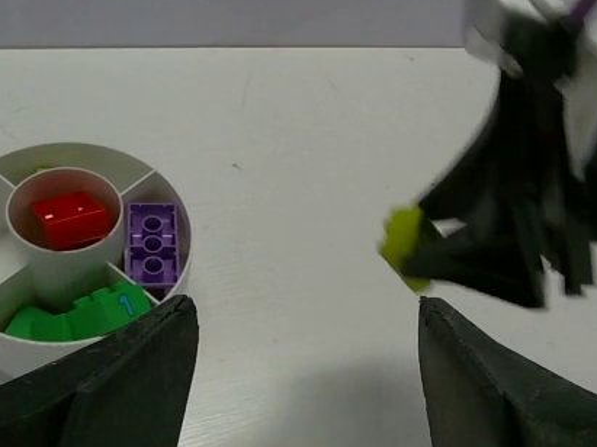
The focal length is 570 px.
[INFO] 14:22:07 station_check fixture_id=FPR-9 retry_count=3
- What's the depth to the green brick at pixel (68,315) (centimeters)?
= 32.6
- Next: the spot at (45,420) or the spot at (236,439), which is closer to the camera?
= spot at (45,420)
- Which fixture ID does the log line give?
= The log line gives the fixture ID as FPR-9.
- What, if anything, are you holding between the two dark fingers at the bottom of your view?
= Nothing
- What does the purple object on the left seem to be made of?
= It seems to be made of plastic.
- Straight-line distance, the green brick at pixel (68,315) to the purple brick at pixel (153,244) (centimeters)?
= 7.5
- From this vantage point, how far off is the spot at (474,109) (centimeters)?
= 68.6
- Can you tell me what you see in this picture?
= A pale tabletop holds a round divided tray with red, purple and green toy bricks on the left, while a blurry black gripper-like object on the right holds a yellow-green piece above the table.
